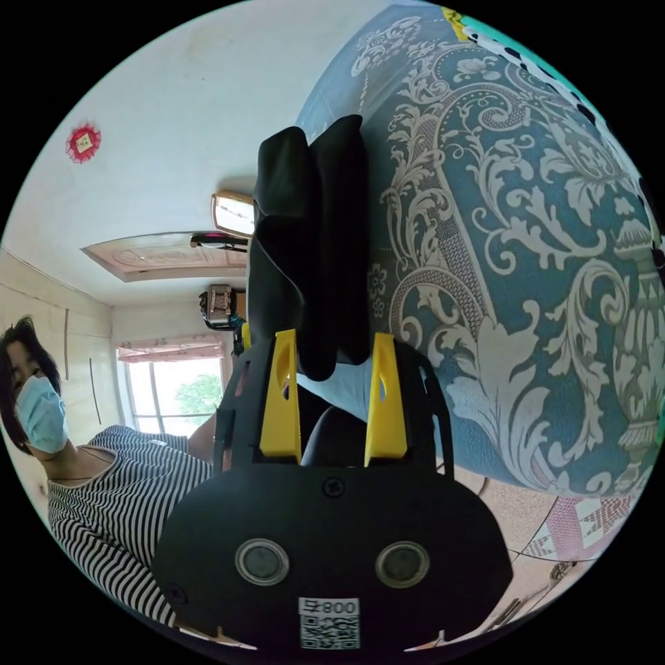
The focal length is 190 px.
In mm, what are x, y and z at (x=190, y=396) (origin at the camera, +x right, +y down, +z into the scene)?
(-2968, 1210, 3218)

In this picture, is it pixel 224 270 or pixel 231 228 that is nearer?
pixel 231 228

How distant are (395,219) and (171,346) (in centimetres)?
407.5

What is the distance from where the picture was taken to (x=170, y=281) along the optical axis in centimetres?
211.1

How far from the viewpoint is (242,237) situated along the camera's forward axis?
145.7 cm

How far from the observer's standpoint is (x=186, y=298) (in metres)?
2.92

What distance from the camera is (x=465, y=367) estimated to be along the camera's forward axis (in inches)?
4.76

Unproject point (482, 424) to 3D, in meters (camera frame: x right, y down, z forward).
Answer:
(0.102, 0.060, 0.103)

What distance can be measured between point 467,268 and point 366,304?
129mm

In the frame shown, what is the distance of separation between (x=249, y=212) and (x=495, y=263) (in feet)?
4.72

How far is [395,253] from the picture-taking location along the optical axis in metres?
0.19

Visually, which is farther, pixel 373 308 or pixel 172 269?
pixel 172 269

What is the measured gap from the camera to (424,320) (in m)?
0.16

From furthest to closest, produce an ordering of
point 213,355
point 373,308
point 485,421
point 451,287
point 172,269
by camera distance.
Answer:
point 213,355 > point 172,269 > point 373,308 > point 451,287 > point 485,421

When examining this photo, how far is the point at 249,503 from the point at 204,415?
15.007ft

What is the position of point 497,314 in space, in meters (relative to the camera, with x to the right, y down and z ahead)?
(0.106, -0.015, 0.099)

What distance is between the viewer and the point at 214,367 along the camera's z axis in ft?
11.18

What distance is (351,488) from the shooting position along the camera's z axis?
0.04m

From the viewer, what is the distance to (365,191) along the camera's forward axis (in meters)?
0.21

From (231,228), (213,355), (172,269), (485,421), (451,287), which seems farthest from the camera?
(213,355)

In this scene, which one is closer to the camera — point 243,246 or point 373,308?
point 373,308

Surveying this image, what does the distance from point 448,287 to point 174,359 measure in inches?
163.50

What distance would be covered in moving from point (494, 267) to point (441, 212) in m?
0.07
